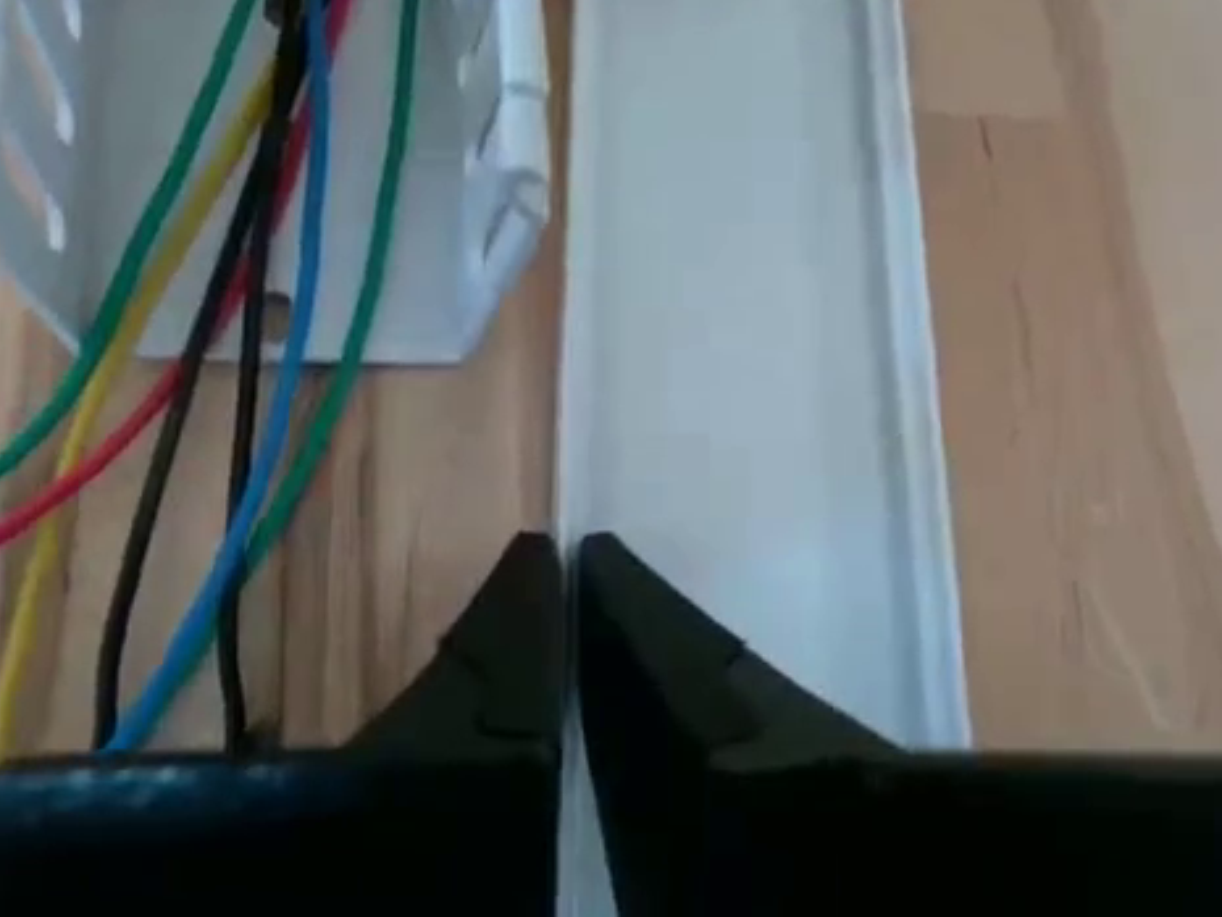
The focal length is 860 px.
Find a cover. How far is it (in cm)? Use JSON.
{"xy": [737, 366], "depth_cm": 11.7}
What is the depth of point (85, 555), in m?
0.10
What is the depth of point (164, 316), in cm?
11.2
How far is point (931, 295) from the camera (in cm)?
11.9
